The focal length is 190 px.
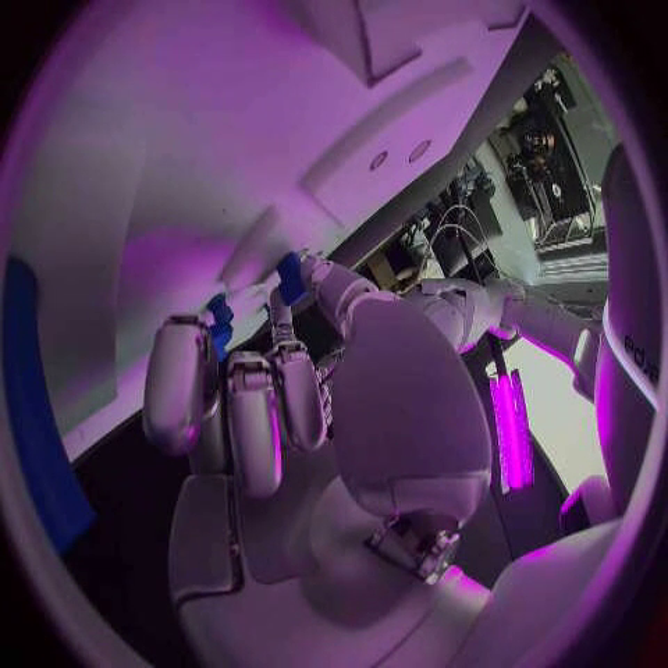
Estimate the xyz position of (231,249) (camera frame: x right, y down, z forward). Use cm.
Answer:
(-5.2, -3.6, 8.8)

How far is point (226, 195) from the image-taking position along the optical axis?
0.058 meters

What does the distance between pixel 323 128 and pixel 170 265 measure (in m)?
0.078

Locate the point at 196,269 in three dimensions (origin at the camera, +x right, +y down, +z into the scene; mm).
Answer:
(-65, -26, 77)

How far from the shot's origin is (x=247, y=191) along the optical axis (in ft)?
0.209

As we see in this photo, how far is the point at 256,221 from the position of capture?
0.084m

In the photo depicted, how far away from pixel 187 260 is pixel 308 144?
6.6 centimetres

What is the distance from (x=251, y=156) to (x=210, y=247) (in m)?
0.040

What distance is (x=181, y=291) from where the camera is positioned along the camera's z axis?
0.079 meters

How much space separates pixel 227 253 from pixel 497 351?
0.871m

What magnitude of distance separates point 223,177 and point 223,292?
81mm

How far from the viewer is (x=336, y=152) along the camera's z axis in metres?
0.075

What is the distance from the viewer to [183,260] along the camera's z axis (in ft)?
0.213

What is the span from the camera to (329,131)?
0.062 m

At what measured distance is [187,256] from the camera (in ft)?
0.215

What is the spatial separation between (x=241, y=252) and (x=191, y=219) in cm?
4.0

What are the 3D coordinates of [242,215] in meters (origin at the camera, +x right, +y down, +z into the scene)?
(-0.039, -0.043, 0.073)

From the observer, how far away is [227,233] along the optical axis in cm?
7.6
